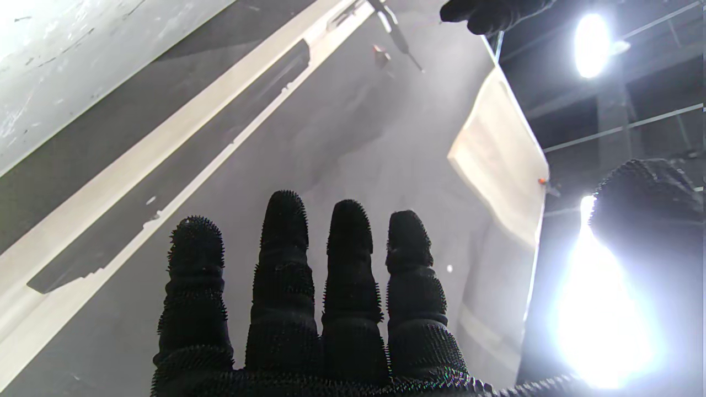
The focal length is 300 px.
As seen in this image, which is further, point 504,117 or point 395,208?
point 504,117

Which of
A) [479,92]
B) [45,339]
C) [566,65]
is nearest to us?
[45,339]

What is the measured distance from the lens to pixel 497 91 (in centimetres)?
115.8

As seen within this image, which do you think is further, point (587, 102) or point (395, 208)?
point (587, 102)

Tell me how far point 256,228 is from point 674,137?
4.128m

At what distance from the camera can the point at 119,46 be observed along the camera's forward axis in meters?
0.352

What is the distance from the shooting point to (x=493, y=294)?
917 mm

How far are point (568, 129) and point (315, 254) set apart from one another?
3.959 meters

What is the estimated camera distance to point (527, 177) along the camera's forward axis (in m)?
1.217

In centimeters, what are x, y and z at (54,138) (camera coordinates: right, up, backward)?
(-36.9, 8.0, -37.2)

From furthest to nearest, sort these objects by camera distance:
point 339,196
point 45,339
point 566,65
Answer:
point 566,65
point 339,196
point 45,339

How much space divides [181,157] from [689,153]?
4072 millimetres

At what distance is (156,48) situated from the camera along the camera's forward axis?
0.433 m

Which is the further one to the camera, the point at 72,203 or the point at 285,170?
the point at 285,170

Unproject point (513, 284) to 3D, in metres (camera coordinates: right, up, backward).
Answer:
(0.553, -0.276, -1.006)

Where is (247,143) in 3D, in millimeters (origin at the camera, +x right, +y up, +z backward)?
(-177, 104, -531)

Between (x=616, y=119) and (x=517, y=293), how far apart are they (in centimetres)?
331.0

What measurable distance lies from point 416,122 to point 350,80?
0.226 metres

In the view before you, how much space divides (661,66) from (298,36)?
4.179 meters

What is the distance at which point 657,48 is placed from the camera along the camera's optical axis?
3.019 m

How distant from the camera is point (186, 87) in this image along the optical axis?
0.480m

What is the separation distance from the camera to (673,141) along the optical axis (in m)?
2.869

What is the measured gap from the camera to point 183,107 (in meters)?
0.474
